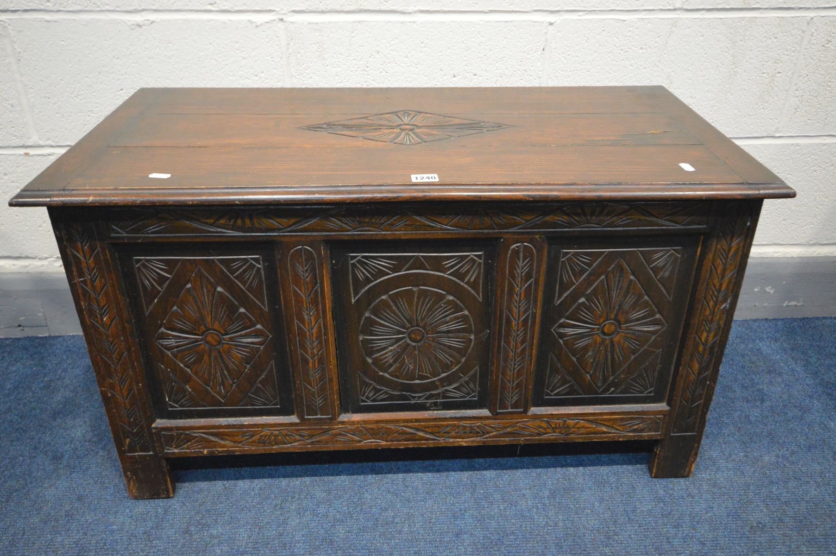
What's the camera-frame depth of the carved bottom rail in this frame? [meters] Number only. 1.53
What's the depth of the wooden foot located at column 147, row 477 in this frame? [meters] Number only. 1.54
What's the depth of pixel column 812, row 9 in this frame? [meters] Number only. 1.73
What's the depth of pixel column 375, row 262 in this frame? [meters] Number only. 1.39
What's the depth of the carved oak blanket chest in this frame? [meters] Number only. 1.40
